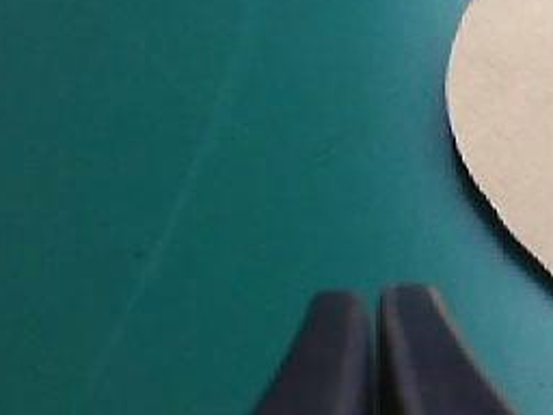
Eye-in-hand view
The camera's distance to pixel (268, 217) comes out to 14 inches.
The camera's distance to pixel (465, 16) comes out to 15 inches.
The camera's distance to pixel (76, 50) comes out to 17 inches.
The camera's distance to pixel (145, 245) comes out to 14 inches.
The camera's distance to pixel (392, 65) comes out to 15 inches.
The camera's distance to pixel (286, 55) comes out to 16 inches.
The depth of pixel (186, 258) is 14 inches.
